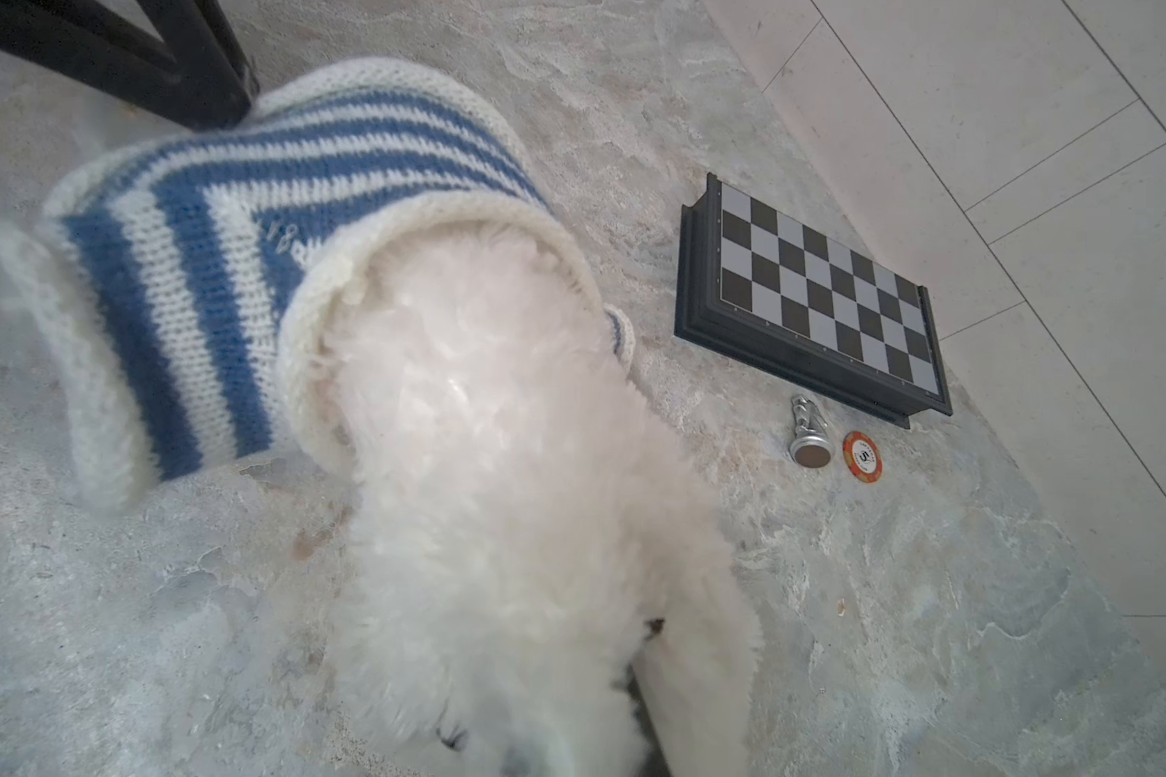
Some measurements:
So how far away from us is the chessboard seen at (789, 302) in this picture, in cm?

36.4 centimeters

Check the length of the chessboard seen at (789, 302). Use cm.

25.6 centimeters

